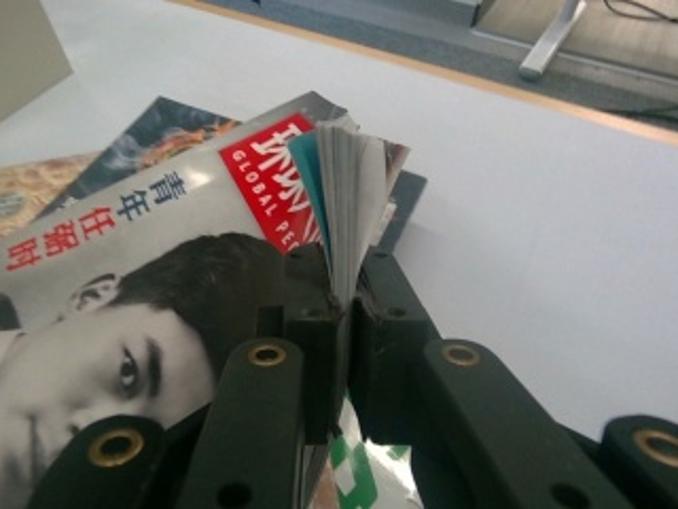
point (30, 257) distance from viewpoint (cm) ... 21.2
range to point (37, 85) (cm) ... 35.3
distance from camera to point (492, 202) (cm) ... 29.2
